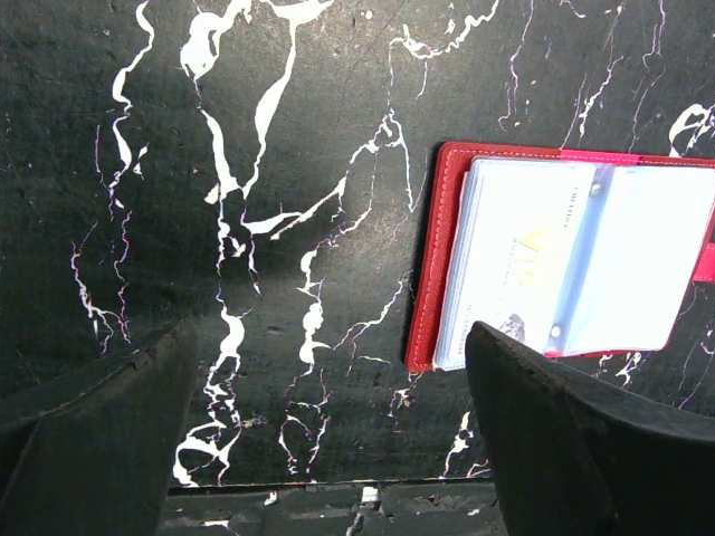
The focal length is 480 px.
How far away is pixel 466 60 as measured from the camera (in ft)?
0.61

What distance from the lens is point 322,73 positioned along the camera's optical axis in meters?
0.17

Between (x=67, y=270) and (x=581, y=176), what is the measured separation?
0.21m

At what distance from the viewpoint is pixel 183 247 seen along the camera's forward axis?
0.18m

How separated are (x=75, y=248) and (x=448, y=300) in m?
0.15

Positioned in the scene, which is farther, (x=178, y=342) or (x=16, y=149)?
(x=16, y=149)

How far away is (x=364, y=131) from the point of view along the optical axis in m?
0.18

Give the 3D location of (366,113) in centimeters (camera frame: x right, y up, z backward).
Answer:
(0.3, 5.7, -18.0)

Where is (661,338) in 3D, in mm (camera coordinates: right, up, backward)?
(160, -37, -258)

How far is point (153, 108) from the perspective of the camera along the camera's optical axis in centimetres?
15.7

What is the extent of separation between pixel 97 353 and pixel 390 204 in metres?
0.13

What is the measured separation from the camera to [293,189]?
0.18 metres

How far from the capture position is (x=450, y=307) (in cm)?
21.0

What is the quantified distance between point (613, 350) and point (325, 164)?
18.3cm

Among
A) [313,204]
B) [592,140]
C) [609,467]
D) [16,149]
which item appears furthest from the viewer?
[592,140]

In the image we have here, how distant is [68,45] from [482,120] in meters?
0.15

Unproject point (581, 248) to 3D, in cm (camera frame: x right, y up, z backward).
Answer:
(10.2, 0.9, -22.3)

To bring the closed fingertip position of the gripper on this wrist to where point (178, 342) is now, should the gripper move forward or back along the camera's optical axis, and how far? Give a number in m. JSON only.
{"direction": "back", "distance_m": 0.021}

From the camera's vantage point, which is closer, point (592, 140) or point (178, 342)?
point (178, 342)

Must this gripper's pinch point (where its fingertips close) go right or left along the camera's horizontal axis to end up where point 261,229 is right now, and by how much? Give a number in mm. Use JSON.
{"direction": "left", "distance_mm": 28}

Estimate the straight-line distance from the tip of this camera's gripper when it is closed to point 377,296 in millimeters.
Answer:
64

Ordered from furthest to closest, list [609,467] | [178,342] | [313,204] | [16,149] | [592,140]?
1. [592,140]
2. [313,204]
3. [16,149]
4. [178,342]
5. [609,467]

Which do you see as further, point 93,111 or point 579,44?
point 579,44

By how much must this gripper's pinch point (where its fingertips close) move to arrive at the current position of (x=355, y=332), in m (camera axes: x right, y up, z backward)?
(0.008, -0.009, -0.065)

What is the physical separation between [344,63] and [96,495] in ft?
0.49

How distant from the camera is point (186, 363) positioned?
13.5 cm

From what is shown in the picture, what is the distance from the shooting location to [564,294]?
23.0 cm
